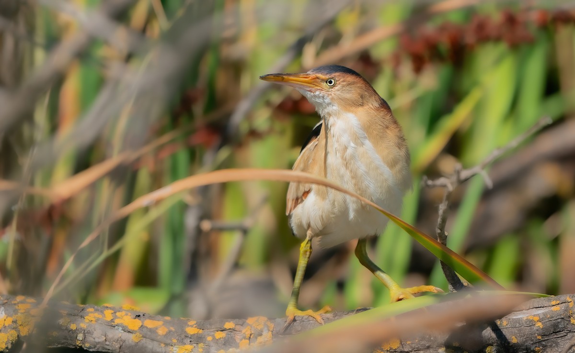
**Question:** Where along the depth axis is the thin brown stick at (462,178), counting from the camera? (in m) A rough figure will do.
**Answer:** Around 0.59 metres.

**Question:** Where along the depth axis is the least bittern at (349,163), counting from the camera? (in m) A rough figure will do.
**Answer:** Around 0.73 metres.

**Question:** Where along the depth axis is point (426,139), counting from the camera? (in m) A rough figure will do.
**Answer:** Around 0.97 metres.

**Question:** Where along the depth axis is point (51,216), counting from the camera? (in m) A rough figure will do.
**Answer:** Around 0.84 metres.

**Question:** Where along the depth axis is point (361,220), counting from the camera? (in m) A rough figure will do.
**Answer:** Around 0.73 metres.

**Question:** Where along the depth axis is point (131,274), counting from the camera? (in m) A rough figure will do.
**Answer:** Around 0.99 metres.

